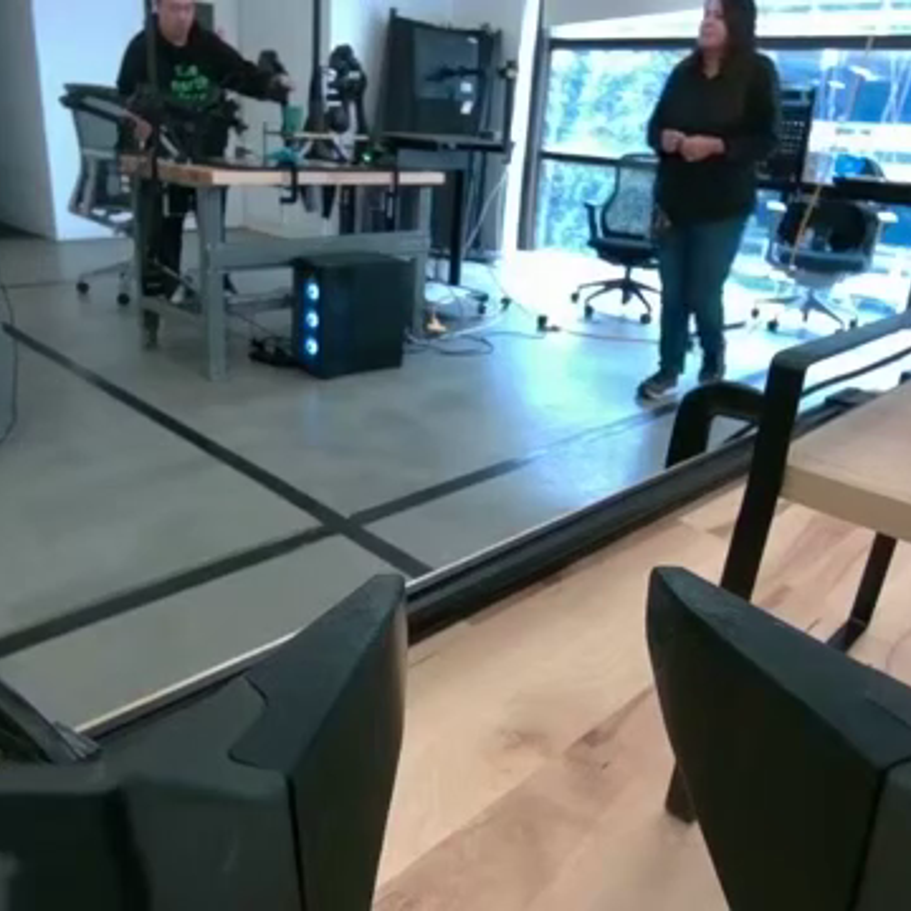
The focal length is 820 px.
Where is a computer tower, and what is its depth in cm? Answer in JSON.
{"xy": [353, 287], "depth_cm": 336.0}
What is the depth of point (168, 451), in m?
2.703
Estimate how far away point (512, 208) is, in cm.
532.3
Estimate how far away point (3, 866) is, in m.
0.036
